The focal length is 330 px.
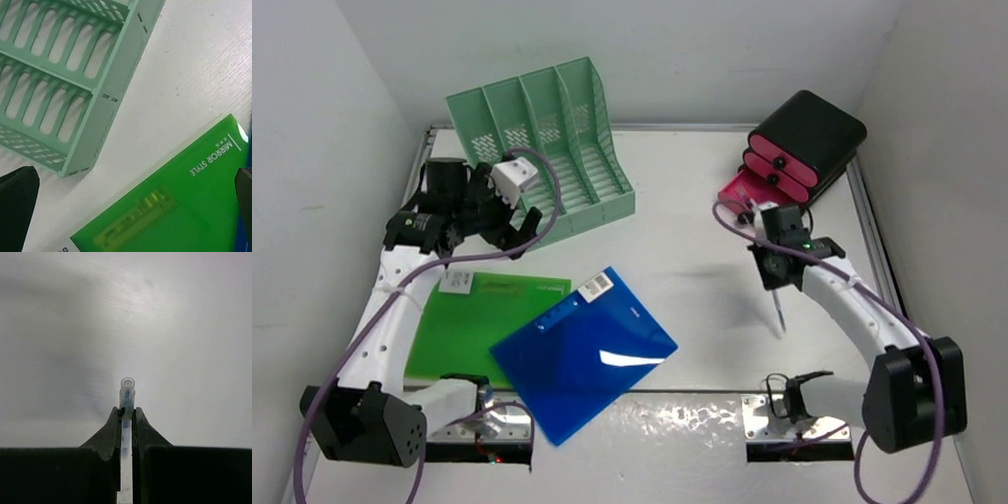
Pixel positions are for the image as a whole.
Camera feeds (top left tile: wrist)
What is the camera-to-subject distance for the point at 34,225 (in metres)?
0.39

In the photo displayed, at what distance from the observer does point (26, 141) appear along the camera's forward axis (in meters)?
0.37

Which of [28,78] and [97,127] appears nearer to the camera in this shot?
[97,127]

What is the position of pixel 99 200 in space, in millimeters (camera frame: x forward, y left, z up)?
(374, 30, -84)

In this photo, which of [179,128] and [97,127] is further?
[179,128]

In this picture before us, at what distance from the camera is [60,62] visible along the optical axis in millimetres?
387

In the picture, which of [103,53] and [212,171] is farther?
[103,53]

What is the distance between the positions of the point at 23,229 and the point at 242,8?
318 mm

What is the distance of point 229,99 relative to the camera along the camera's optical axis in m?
0.35

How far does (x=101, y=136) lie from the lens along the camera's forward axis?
355mm

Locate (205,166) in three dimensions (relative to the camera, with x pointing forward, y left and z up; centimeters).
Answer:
(34.0, -8.3, -4.2)

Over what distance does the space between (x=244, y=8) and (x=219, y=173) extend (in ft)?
0.58

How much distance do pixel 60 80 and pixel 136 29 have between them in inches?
4.65

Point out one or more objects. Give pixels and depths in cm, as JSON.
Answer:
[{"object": "mint-green file rack", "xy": [18, 40], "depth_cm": 39.8}]

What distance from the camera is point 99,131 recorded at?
34.0cm

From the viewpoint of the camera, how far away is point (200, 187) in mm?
342

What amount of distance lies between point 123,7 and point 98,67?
95 mm

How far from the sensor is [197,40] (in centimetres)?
35.9
